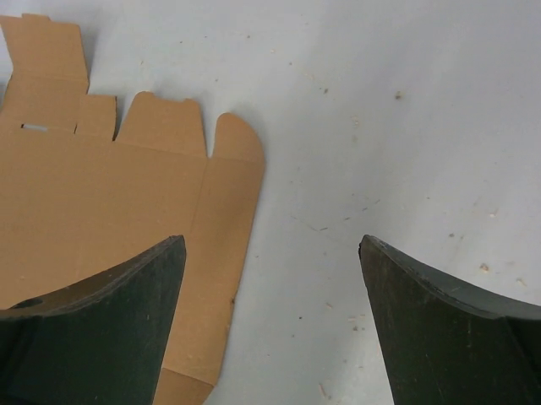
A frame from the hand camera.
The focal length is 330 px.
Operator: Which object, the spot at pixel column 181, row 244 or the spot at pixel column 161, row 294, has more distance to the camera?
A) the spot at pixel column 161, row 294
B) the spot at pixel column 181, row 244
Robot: B) the spot at pixel column 181, row 244
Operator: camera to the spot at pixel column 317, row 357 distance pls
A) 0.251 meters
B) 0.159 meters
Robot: A) 0.251 meters
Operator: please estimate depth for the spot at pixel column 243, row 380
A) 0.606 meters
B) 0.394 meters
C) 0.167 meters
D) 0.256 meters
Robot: D) 0.256 meters
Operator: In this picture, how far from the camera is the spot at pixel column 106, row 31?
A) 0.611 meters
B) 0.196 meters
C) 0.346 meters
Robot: C) 0.346 meters
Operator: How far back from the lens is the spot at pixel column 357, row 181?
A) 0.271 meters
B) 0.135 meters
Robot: A) 0.271 meters
